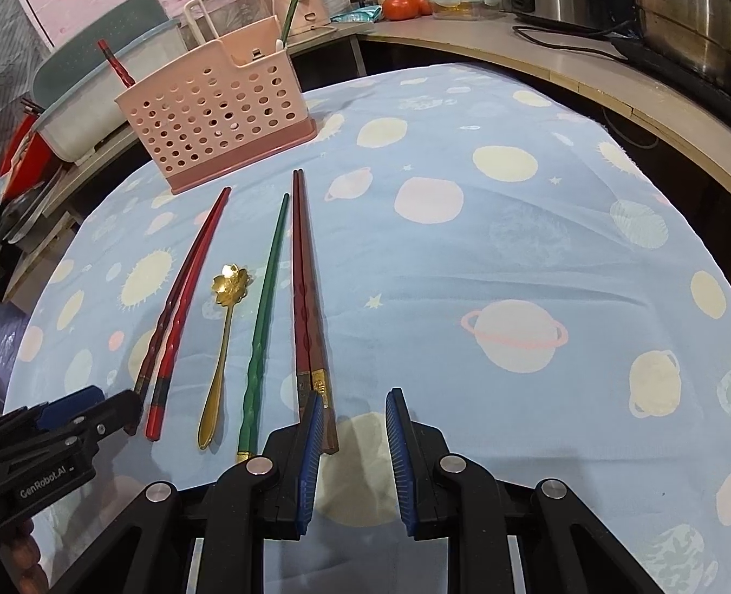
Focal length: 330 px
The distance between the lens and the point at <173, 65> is 224 mm.
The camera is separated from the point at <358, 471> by 127 mm.
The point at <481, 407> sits 134 mm from the camera.
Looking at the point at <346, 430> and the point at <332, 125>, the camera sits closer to the point at <346, 430>.
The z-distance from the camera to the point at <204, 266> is 237 mm.
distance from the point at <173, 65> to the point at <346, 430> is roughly 342 mm
